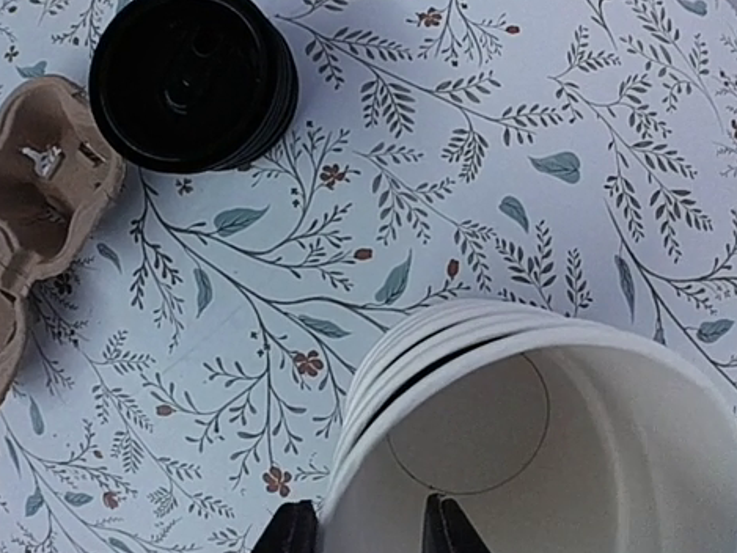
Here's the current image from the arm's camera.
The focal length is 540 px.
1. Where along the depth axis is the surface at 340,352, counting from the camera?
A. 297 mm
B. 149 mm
A
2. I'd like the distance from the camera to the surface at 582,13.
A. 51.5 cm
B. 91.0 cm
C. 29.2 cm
C
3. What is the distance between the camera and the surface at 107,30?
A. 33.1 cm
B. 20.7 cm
B
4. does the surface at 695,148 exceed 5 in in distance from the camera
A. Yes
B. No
A
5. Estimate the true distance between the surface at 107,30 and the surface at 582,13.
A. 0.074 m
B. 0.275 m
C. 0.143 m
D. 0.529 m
B
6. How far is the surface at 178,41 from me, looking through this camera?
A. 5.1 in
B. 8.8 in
B
